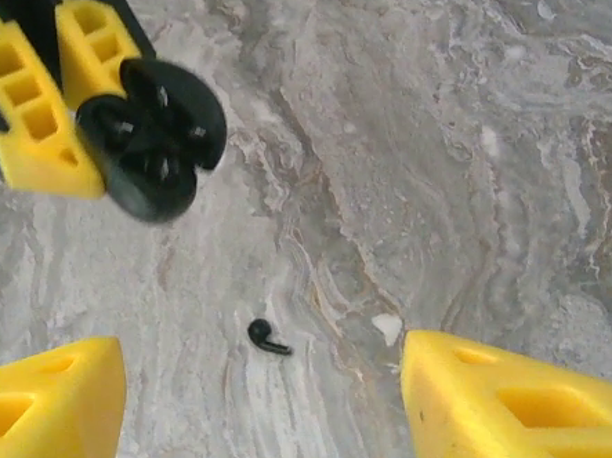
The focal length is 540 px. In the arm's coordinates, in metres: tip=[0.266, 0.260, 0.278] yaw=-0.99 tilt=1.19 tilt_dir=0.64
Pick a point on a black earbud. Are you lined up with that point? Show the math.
Black earbud: pixel (260, 329)
Where the gripper would land if it went straight down: below the image
Gap right in the image ≈ -0.040 m
Gap up in the image ≈ 0.123 m
Image right, in the arm's axes = (cos(yaw), sin(yaw)) = (cos(-0.99), sin(-0.99)) = (0.549, -0.836)
Image up, in the arm's axes = (-sin(yaw), cos(yaw)) = (0.836, 0.549)
Move = gap right × image right + gap up × image up = -0.040 × (0.549, -0.836) + 0.123 × (0.836, 0.549) = (0.081, 0.101) m
Goal = tip + move = (0.266, 0.260) + (0.081, 0.101) = (0.347, 0.361) m
Distance to move = √(0.081² + 0.101²) = 0.129 m
Lined up (within 0.02 m)? 0.129 ≥ 0.02, so no
